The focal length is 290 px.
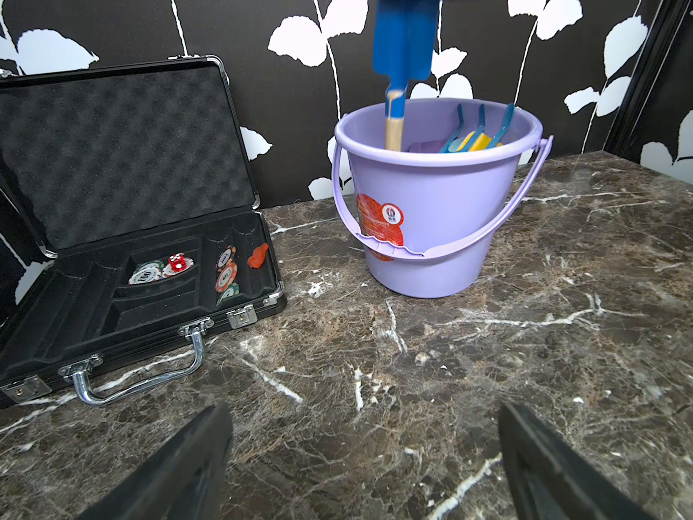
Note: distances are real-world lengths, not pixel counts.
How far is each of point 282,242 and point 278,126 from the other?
208 millimetres

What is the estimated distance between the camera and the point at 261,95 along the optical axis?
0.498m

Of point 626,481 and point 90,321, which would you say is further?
point 90,321

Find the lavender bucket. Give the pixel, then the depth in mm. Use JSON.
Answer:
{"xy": [431, 225], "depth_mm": 276}

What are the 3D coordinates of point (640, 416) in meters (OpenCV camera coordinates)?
(0.246, 0.122, 0.232)

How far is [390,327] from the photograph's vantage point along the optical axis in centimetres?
32.7

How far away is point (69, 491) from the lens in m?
0.242

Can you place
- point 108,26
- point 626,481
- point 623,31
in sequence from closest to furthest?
point 626,481 → point 108,26 → point 623,31

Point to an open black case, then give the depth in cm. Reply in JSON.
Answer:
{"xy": [133, 287], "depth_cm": 39.2}

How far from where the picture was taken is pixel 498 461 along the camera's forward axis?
0.222 m

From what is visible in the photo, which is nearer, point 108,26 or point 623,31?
point 108,26

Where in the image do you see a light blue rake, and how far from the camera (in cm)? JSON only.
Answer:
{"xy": [481, 126], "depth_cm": 35.0}

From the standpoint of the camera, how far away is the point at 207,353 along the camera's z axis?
1.077 feet

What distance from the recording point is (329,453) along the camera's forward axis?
24.0 centimetres

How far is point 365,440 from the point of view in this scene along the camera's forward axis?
244mm

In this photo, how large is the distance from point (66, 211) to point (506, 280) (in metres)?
0.604

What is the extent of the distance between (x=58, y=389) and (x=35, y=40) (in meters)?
0.435

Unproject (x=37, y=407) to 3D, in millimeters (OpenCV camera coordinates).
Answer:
(-296, 133, 301)

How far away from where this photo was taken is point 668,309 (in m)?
0.306

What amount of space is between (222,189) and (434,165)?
366 millimetres

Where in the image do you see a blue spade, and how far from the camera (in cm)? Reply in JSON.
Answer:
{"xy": [401, 40], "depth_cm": 23.4}
